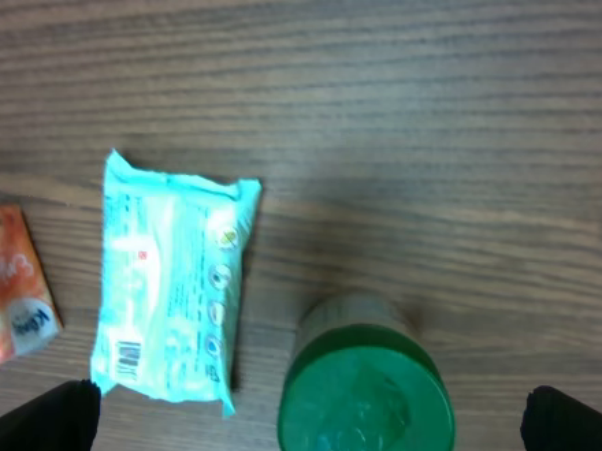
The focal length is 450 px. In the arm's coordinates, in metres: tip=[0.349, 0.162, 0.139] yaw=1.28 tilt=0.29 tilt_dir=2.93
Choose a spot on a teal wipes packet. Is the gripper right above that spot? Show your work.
Teal wipes packet: at (178, 217)
Where the gripper would land: (321, 271)
Offset right in the image ~ -0.068 m
Offset up in the image ~ 0.030 m
Image right, in the arm's axes = (cos(yaw), sin(yaw)) = (cos(1.28), sin(1.28)) = (0.287, 0.958)
Image up, in the arm's axes = (-sin(yaw), cos(yaw)) = (-0.958, 0.287)
Move = offset right * image right + offset up * image up = -0.068 * (0.287, 0.958) + 0.030 * (-0.958, 0.287) = (-0.048, -0.057) m
Target = tip + move = (0.349, 0.162) + (-0.048, -0.057) = (0.301, 0.105) m
Length of the move = sqrt((-0.048)**2 + (-0.057)**2) = 0.075 m
Lined up (within 0.02 m)? 0.075 >= 0.02, so no
